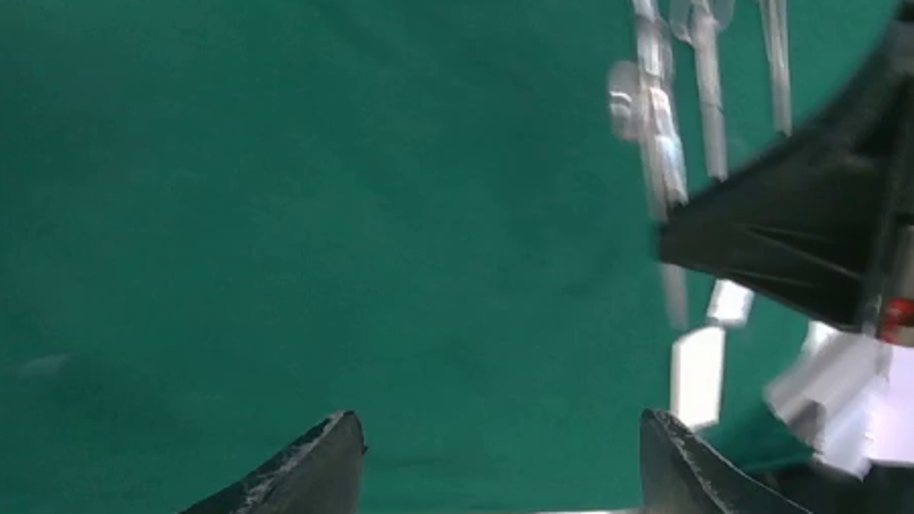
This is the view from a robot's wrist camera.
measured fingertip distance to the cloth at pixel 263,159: 13 cm
